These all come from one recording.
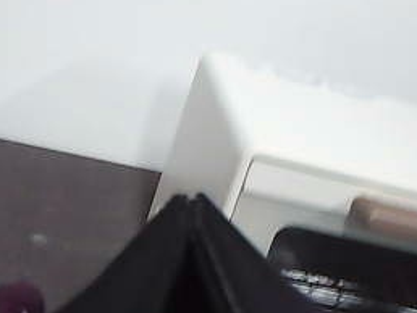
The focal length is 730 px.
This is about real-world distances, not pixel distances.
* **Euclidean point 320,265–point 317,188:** 64 mm
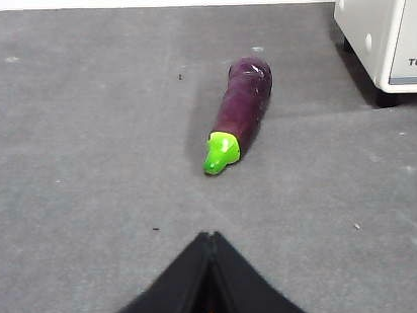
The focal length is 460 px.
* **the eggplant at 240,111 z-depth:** 381 mm
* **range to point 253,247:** 291 mm
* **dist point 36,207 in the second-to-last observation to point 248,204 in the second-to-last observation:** 321 mm
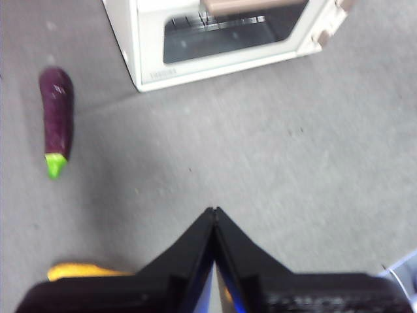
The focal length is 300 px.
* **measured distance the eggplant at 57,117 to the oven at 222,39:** 275 mm
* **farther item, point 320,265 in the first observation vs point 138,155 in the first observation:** point 138,155 in the first observation
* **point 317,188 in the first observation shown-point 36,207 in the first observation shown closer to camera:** point 317,188 in the first observation shown
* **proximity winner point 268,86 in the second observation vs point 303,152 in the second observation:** point 303,152 in the second observation
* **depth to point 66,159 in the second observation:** 384 mm
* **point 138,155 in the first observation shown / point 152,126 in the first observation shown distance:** 41 mm
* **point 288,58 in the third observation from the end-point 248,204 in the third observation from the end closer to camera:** point 248,204 in the third observation from the end
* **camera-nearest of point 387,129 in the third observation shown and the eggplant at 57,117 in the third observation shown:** the eggplant at 57,117 in the third observation shown
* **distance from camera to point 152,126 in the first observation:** 864 mm
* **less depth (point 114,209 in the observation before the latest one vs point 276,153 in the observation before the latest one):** point 114,209 in the observation before the latest one
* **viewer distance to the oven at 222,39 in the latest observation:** 474 mm
